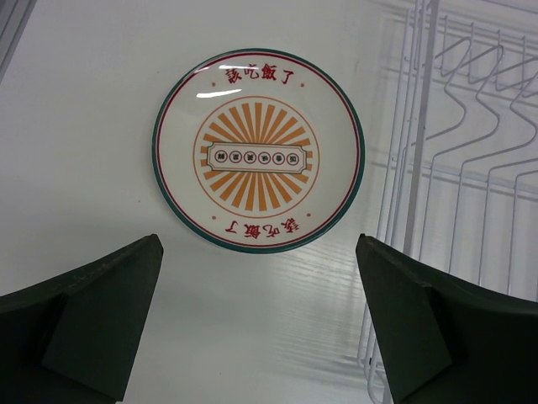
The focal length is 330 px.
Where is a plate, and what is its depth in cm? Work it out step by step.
Pixel: (258, 139)
Endpoints: (152, 151), (364, 151)
Apparent size = 364 - 152 = 212 px
Real size: about 20.0 cm
Depth = focal length * real size / apparent size = 330 * 20.0 / 212 = 31.1 cm
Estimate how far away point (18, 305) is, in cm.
7.3
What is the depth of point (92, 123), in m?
0.319
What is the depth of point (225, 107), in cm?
32.8
